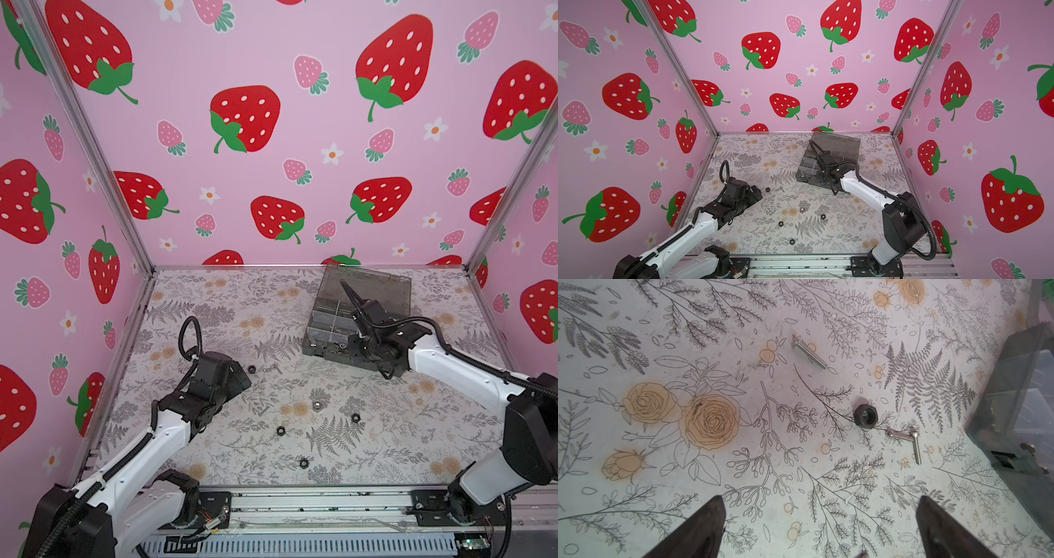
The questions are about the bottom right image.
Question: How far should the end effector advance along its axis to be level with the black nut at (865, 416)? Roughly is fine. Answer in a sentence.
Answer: Moving straight along its axis, the tool tip reaches the level of the black nut at (865, 416) after 4 inches.

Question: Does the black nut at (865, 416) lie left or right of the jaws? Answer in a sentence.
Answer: To bring the tool in line with the black nut at (865, 416), nudge it right.

